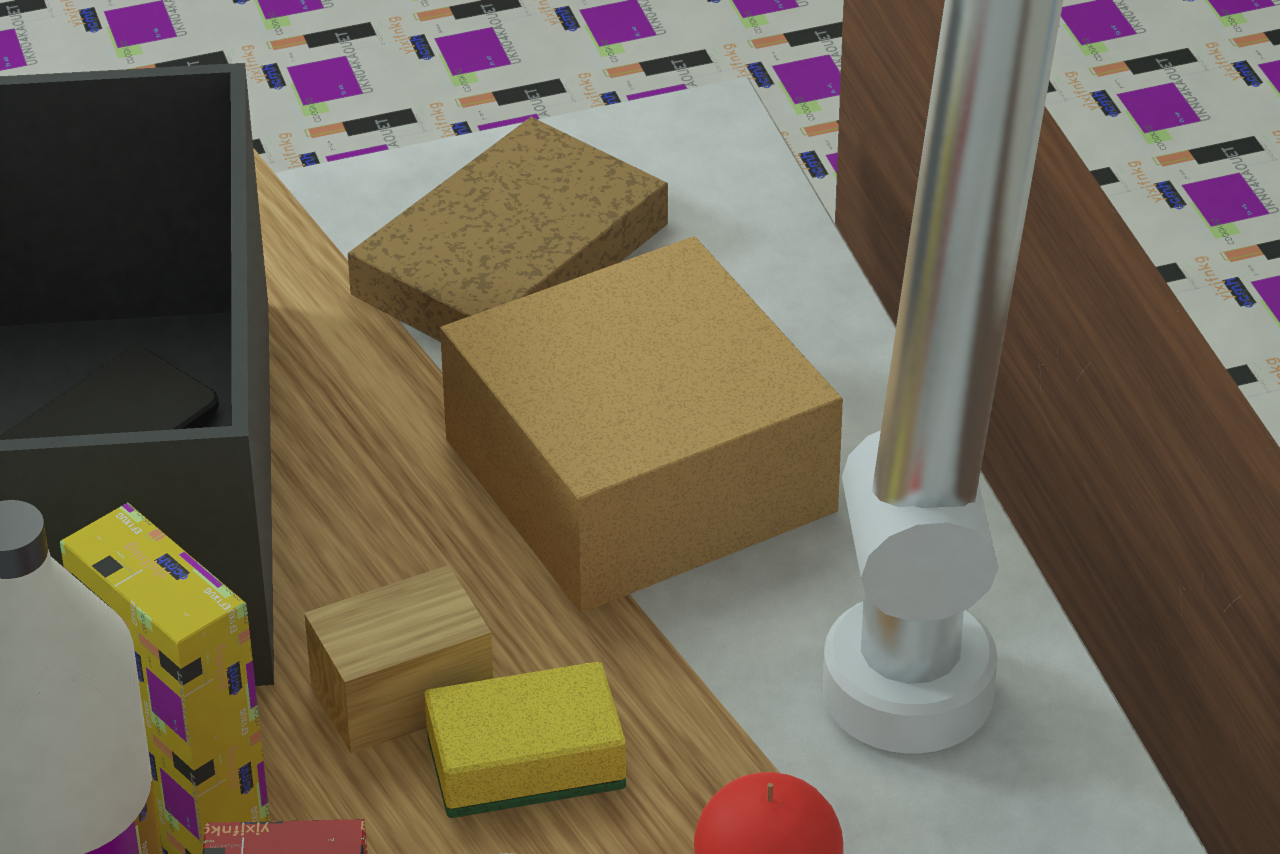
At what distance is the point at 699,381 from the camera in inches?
74.39

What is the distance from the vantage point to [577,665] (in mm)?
1803

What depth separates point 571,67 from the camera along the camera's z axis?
11.933 feet

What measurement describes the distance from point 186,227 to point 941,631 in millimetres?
510

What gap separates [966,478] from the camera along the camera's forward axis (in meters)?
1.708

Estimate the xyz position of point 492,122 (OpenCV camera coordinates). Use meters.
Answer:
(-0.145, -0.299, 3.570)

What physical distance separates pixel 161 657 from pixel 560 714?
0.739 ft

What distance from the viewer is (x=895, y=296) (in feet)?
7.391

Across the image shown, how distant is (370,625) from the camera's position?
180.1cm

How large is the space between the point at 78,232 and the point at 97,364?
7.5cm

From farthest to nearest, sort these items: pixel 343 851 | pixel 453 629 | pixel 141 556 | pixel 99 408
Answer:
pixel 99 408 > pixel 453 629 > pixel 141 556 > pixel 343 851

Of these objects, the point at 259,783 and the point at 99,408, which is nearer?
the point at 259,783

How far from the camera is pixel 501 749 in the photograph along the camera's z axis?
5.778 feet

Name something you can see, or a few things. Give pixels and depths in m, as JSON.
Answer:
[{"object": "sponge", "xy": [525, 739], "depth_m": 1.766}]

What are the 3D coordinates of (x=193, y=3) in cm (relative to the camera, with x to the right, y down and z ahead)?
(-45.7, -43.4, 372.3)

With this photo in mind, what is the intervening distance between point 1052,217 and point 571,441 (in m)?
0.302

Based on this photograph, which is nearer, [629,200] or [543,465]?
[543,465]

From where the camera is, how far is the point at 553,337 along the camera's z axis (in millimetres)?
1916
